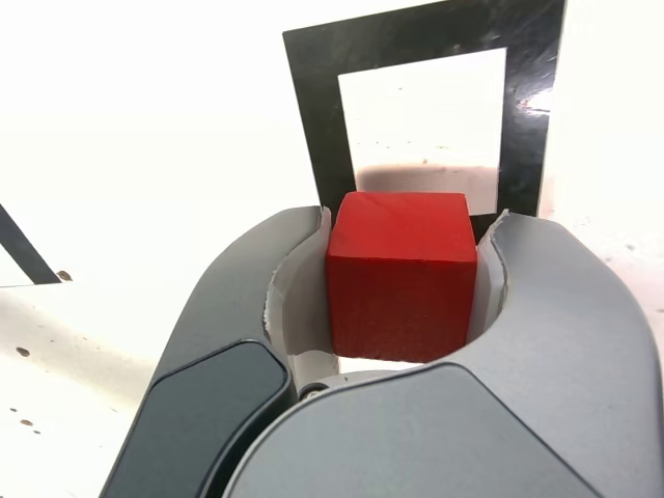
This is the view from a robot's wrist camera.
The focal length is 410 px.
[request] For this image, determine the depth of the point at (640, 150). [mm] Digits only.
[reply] 161
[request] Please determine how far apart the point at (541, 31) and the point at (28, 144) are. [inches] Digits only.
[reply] 8.8
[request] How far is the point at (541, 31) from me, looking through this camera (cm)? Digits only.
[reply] 14.0
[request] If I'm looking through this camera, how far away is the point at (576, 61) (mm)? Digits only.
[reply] 144
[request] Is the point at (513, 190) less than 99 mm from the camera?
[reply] no
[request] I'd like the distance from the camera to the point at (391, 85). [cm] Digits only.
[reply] 15.6
